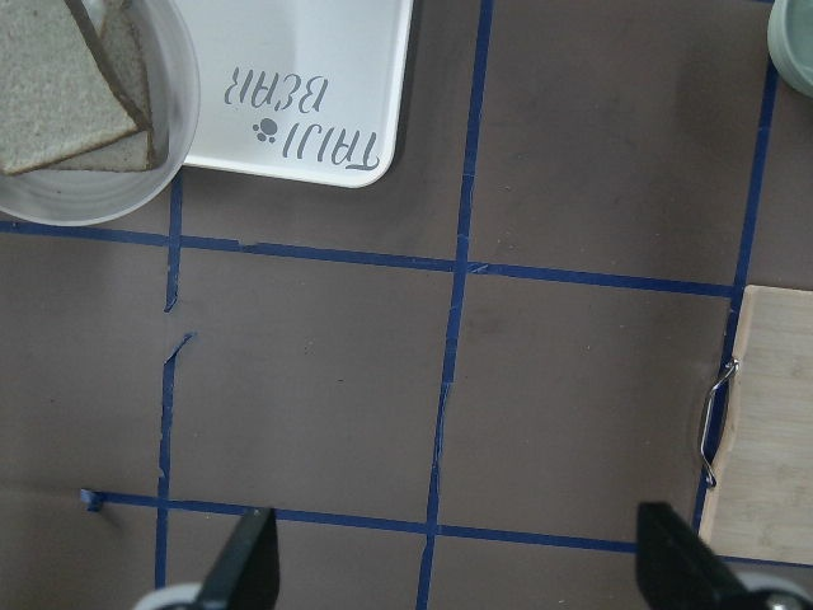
how far to the bread at <66, 107> from the fingertips

Approx. 34.3 centimetres

